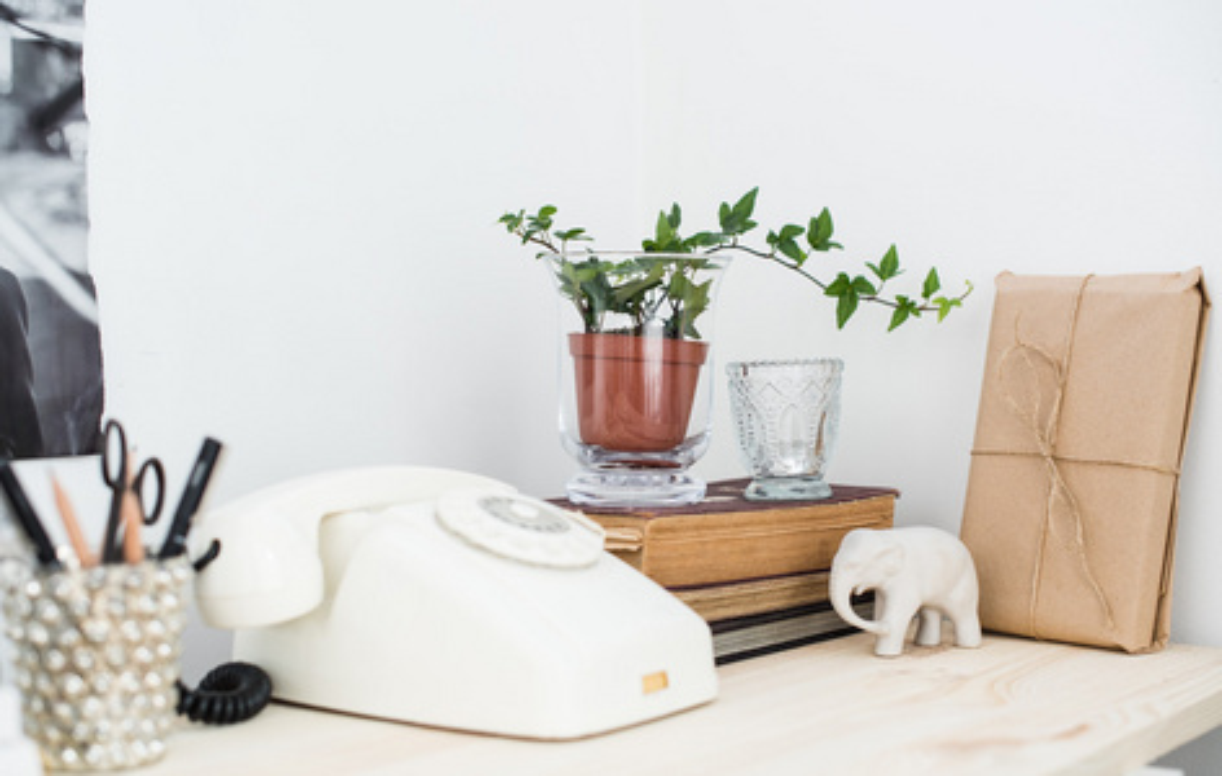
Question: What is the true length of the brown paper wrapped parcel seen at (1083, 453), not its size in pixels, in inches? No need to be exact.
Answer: About 8 in

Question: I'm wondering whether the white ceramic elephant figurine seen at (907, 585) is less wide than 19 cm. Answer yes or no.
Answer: Yes

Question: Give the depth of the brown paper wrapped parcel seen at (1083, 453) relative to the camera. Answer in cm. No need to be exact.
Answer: About 112 cm

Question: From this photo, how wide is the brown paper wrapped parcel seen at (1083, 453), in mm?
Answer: About 116 mm

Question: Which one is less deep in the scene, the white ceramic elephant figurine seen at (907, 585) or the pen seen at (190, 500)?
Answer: The pen

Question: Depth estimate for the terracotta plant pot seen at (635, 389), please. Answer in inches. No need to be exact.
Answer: About 44 in

